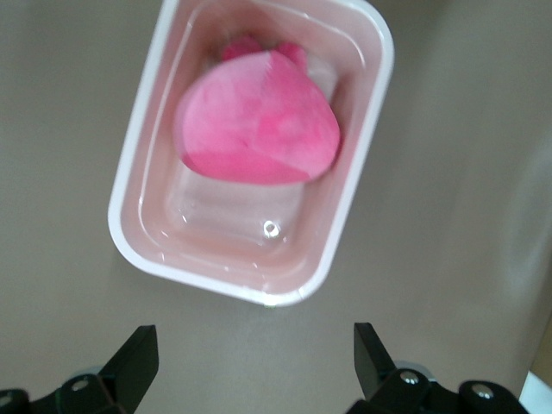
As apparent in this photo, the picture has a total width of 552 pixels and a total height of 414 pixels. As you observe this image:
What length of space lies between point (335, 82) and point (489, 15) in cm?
24.8

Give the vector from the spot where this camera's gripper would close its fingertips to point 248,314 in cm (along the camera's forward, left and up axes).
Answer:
(32.9, 3.3, -9.7)

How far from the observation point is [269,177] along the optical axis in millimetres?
372

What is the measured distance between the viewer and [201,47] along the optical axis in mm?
417

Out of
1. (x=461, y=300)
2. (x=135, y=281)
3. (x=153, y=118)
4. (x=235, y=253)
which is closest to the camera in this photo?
(x=153, y=118)

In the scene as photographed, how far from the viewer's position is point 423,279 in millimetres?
508

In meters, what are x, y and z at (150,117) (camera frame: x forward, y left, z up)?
(0.345, 0.132, 0.094)

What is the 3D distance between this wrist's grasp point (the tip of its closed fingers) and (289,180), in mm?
235

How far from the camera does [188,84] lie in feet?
1.376

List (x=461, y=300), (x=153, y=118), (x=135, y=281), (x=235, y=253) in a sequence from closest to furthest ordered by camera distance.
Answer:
(x=153, y=118) → (x=235, y=253) → (x=135, y=281) → (x=461, y=300)

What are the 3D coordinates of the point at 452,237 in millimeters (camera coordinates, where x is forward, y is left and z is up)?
(504, -264, -44)

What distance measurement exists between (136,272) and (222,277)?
0.183 m

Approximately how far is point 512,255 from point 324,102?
39.3 cm

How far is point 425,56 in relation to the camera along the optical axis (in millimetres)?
477

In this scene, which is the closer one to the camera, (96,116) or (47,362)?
(96,116)

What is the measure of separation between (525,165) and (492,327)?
0.257 m

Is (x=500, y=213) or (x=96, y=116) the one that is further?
(x=500, y=213)

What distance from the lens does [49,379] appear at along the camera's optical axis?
484mm

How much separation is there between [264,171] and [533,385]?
1.855 feet

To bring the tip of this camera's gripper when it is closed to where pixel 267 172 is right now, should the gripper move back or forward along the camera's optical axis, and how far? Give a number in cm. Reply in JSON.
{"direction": "forward", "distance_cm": 20.0}

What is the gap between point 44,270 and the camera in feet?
1.529

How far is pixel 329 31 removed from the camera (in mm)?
391

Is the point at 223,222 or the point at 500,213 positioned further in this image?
the point at 500,213

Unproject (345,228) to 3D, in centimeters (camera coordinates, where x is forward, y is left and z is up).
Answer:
(49.0, -9.9, -3.0)

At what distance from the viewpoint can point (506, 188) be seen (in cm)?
50.2

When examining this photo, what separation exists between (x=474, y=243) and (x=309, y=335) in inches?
11.38

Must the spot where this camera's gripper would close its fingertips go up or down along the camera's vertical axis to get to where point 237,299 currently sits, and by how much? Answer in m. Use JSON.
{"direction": "down", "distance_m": 0.074}
